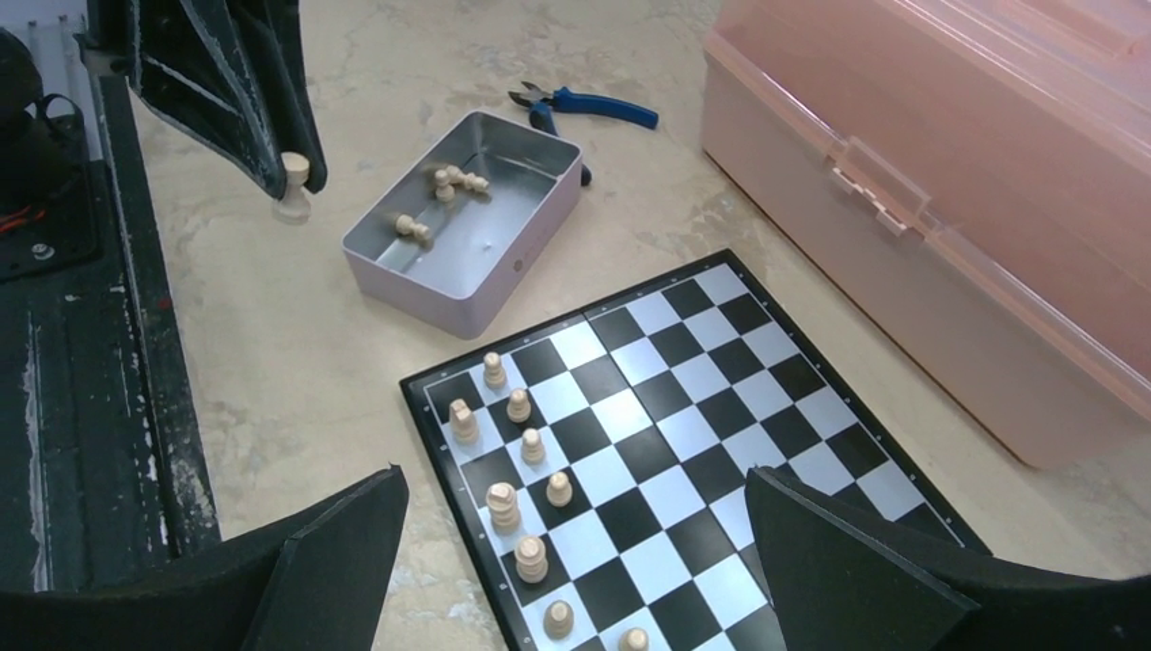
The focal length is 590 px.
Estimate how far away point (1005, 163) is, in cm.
33.5
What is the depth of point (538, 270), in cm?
49.2
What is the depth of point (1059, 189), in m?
0.318
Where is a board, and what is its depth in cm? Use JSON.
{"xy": [760, 393], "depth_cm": 41.6}
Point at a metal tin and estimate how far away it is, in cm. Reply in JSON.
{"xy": [463, 259], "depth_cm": 49.2}
